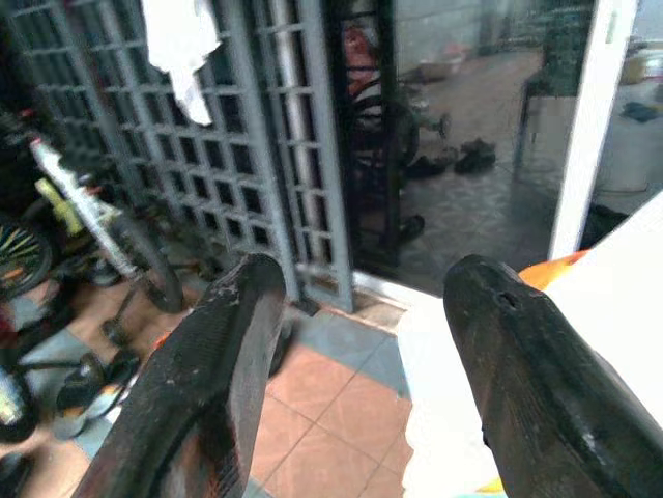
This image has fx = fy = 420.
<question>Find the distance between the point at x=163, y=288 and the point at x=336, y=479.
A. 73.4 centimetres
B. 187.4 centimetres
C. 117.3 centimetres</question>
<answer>A</answer>
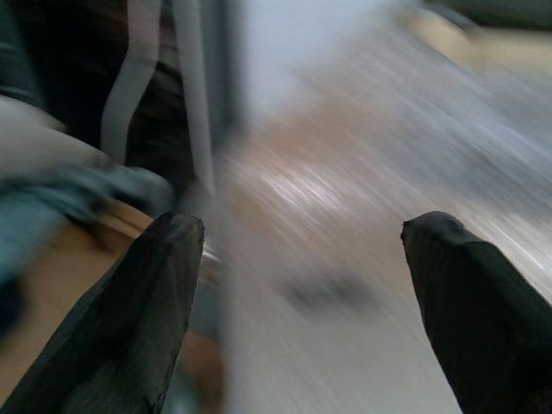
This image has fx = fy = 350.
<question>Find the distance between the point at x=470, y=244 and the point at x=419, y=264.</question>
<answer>2.1 centimetres</answer>
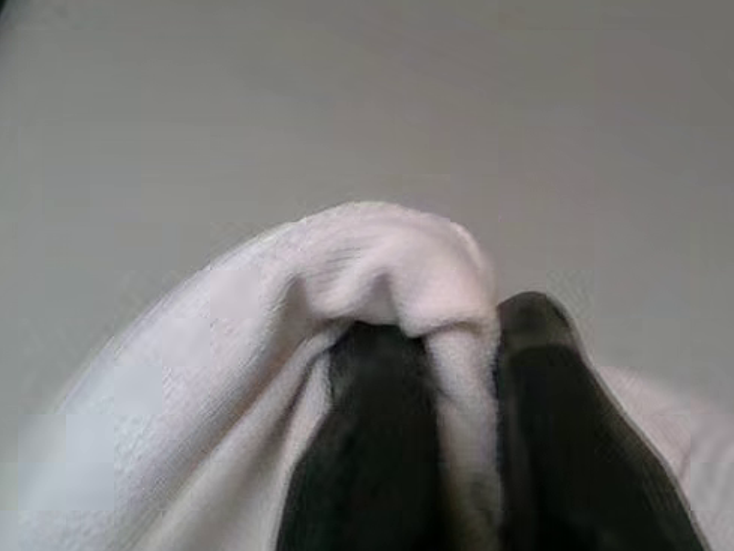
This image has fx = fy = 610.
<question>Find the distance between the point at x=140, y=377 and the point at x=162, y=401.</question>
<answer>0.7 centimetres</answer>
